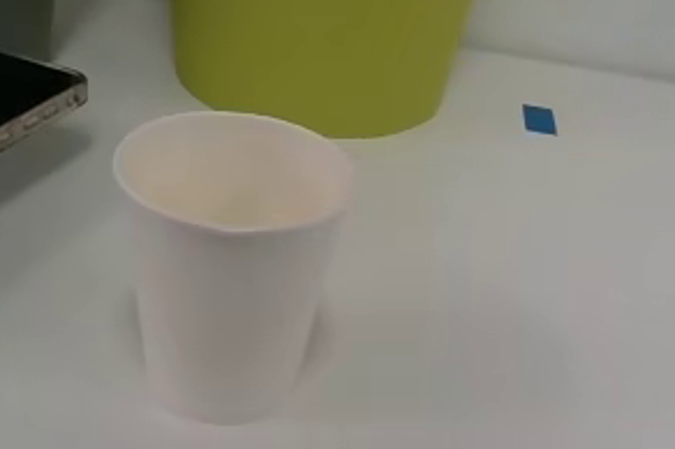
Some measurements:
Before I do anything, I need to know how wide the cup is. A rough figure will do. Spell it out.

six centimetres

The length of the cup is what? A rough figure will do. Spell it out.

ten centimetres

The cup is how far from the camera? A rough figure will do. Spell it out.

twenty-five centimetres

